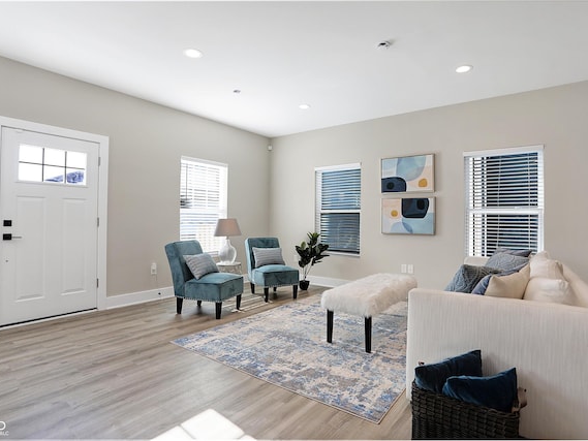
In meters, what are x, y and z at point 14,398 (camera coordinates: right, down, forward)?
(-1.77, 1.13, 2.16)

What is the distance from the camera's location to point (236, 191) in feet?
19.6

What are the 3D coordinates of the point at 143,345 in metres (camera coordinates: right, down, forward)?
(-1.37, 1.14, 3.04)

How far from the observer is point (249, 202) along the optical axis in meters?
6.23

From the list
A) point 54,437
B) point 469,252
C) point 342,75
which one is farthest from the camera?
point 469,252

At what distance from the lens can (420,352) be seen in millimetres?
1916

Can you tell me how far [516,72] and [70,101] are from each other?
5115 millimetres

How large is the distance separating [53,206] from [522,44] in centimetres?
514

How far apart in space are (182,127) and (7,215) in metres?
2.46

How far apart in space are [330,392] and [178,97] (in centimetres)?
410

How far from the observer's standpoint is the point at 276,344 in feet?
9.97

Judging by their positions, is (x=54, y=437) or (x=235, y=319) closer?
(x=54, y=437)

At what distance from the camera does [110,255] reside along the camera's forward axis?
432cm

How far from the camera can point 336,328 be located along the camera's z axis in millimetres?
3455

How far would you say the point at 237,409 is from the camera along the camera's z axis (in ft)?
6.57

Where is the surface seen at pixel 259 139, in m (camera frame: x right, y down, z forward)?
(-0.66, -1.57, 6.43)

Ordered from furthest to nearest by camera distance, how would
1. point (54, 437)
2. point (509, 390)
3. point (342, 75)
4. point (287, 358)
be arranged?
point (342, 75), point (287, 358), point (54, 437), point (509, 390)

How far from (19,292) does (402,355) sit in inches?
156

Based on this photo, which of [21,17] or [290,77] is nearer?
[21,17]

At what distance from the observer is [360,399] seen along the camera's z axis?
2.08 m

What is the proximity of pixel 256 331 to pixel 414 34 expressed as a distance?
3.19 m

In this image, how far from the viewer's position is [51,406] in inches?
81.3

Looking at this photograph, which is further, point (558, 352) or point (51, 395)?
point (51, 395)
